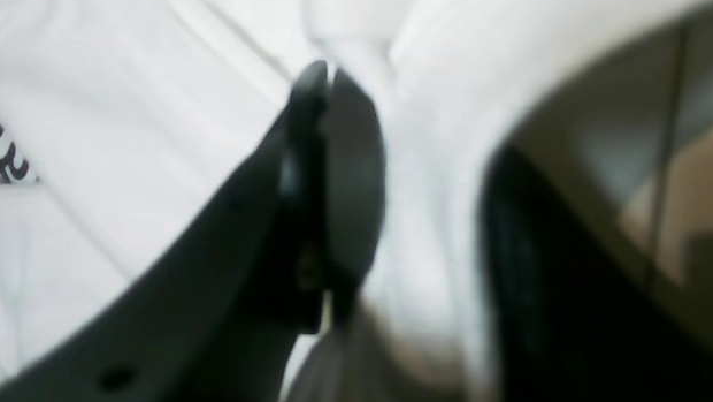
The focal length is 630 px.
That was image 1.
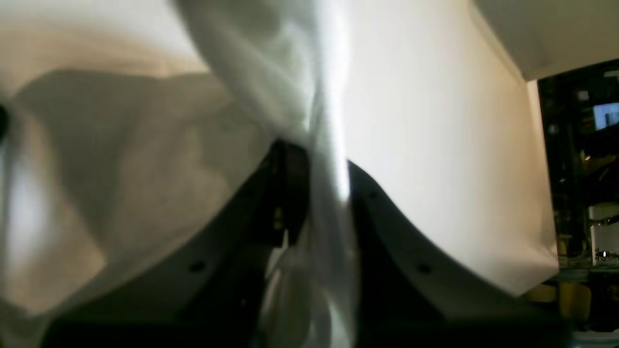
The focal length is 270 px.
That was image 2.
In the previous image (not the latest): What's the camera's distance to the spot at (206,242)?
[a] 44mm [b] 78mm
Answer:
b
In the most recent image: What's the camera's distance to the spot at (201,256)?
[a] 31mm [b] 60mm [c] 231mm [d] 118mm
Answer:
b
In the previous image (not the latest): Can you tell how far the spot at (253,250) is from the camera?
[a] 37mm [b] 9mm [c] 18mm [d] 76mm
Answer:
d
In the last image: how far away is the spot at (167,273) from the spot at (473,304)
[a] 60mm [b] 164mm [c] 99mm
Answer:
a
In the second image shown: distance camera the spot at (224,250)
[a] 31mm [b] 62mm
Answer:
b
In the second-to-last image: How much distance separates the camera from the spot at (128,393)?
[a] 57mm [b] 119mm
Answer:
a
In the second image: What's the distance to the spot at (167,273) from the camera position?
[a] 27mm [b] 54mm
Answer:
b
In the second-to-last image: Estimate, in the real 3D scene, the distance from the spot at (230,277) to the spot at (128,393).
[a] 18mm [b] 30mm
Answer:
a
